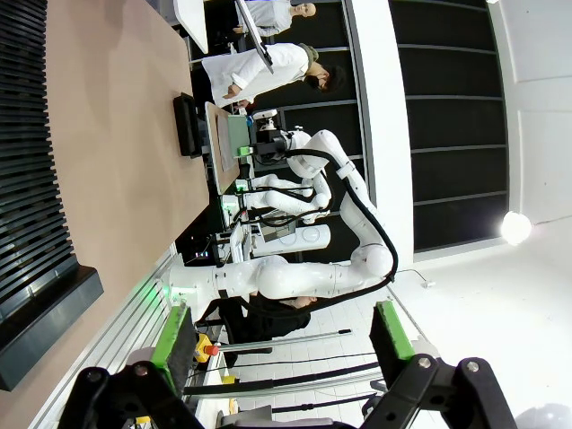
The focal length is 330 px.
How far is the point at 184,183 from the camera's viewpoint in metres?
0.857

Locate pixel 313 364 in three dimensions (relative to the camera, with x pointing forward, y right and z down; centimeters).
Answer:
(348.4, 32.3, 173.9)

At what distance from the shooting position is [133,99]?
0.554m

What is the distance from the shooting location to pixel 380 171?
475.6 cm

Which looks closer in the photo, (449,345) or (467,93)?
(449,345)

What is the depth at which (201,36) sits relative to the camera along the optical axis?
1.326 metres

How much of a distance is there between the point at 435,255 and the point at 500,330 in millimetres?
2302

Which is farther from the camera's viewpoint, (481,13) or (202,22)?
(481,13)

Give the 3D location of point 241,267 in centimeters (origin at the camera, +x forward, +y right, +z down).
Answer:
(103.0, -14.4, 17.2)

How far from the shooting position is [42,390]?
0.215m

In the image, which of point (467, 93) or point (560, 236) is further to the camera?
point (467, 93)

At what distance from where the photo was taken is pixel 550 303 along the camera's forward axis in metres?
3.126

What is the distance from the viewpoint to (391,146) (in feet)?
15.318

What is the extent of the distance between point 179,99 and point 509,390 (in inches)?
131.94

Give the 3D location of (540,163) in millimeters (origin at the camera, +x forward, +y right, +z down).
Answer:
(4151, 4184, -853)

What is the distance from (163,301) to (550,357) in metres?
3.641

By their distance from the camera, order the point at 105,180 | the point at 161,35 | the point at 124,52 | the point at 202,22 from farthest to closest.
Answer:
1. the point at 202,22
2. the point at 161,35
3. the point at 124,52
4. the point at 105,180

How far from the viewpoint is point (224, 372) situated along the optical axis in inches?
49.75

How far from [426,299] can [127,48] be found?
448.7cm

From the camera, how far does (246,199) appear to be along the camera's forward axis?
220.3cm

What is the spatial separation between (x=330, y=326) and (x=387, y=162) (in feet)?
8.310

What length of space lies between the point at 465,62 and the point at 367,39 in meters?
1.838

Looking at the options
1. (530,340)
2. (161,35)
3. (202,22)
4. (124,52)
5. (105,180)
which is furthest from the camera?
(530,340)
